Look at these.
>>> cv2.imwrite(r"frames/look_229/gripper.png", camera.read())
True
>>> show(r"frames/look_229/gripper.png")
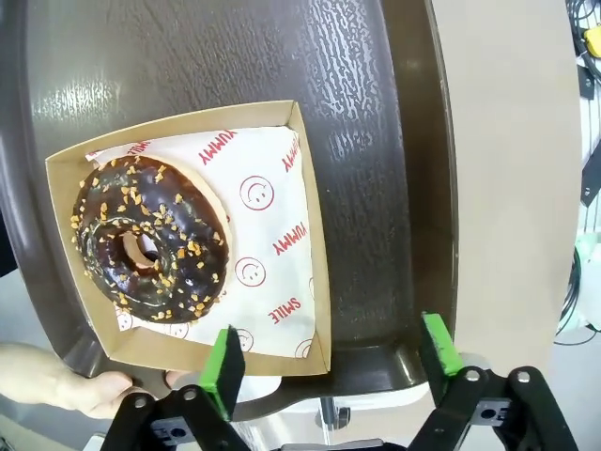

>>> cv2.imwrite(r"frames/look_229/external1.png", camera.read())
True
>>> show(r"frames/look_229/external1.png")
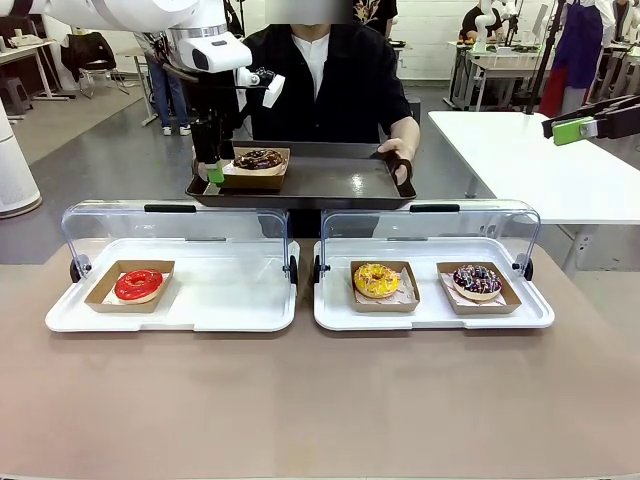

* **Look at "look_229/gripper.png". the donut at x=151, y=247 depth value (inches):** 6.1
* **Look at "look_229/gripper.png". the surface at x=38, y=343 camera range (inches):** 72.3
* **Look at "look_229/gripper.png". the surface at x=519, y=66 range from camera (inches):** 13.0
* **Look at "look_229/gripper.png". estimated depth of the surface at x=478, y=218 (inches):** 15.8
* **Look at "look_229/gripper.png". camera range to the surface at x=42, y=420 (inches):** 89.1
